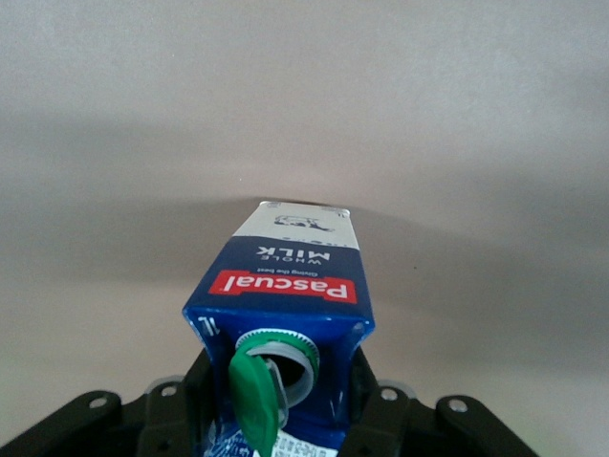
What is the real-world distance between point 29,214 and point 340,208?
0.940ft

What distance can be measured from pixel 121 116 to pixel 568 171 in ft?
1.318

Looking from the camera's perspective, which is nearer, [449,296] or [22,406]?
[449,296]

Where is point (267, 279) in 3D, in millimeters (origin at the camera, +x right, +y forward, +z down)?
(-15, 151, 21)

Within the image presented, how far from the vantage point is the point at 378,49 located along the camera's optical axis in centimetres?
30.0

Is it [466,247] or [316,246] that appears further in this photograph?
[466,247]

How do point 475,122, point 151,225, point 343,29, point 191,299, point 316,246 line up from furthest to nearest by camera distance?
point 151,225 > point 475,122 > point 343,29 > point 316,246 > point 191,299

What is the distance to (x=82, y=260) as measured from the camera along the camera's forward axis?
356mm

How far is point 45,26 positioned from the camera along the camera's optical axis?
290mm

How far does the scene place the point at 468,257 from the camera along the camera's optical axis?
365mm

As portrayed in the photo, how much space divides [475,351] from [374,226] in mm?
191

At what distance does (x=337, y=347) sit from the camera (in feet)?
0.435

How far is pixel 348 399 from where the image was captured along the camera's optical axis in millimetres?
133

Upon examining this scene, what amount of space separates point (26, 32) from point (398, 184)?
1.070 feet

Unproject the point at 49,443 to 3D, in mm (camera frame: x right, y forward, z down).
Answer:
(-62, 90, 52)

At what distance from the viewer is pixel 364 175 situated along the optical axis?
0.335 m

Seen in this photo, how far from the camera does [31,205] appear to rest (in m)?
0.337

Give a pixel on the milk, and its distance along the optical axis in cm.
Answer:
[285, 314], 12.7 cm
